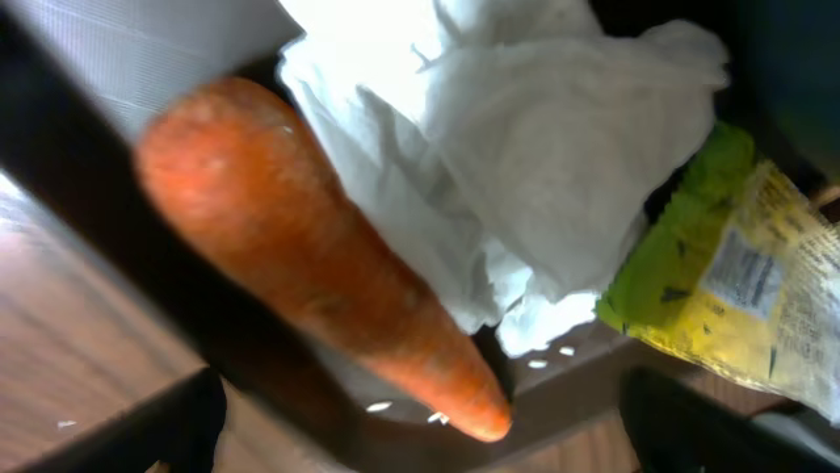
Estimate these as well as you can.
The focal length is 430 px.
Please say distance from gripper finger tip until the carrot. Reply in plain English.
Answer:
The carrot is 6.1 cm away.
Compute the lateral displacement of the white tissue from the center of the fingertips. Reply in plain English.
Answer:
For the white tissue: 1.5 cm to the right.
Vertical misalignment, gripper frame, to the white tissue: how much and which way? Reply in plain English.
Answer:
Move 5.8 cm up.
